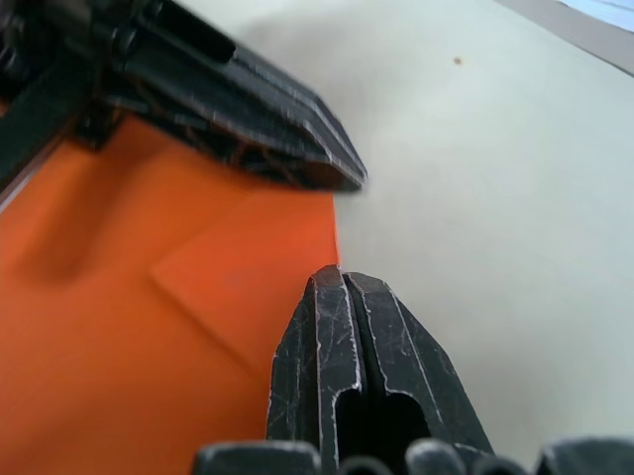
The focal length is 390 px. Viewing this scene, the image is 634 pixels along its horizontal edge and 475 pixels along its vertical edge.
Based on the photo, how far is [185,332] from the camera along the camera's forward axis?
0.097 meters

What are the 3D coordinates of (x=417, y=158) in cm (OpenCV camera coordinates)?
(3.0, -2.3, 11.7)

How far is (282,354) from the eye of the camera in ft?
0.220

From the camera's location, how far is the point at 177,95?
0.303 ft

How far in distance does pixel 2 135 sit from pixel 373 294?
88mm

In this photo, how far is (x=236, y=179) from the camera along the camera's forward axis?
0.394 ft

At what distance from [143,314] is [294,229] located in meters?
0.046

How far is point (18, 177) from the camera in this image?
86 mm

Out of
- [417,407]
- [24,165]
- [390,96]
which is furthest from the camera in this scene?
[390,96]

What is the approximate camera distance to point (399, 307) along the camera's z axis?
0.073 meters

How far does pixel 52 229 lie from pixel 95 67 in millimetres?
44

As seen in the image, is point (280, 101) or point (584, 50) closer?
point (280, 101)

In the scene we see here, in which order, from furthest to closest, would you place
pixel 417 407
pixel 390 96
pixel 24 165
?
pixel 390 96 > pixel 24 165 > pixel 417 407

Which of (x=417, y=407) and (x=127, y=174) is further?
(x=127, y=174)

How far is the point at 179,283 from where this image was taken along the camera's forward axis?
0.338 feet

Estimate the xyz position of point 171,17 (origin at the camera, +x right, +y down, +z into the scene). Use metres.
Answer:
(-0.035, -0.053, 0.093)

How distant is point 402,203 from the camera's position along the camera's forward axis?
113 mm

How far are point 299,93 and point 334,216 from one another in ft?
0.115

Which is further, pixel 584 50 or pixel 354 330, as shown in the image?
pixel 584 50

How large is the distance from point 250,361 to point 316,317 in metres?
0.030

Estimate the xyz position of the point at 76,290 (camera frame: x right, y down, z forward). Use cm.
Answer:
(-6.5, 1.5, 10.3)

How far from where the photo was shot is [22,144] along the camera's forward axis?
86 millimetres

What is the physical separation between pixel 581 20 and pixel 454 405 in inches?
6.29
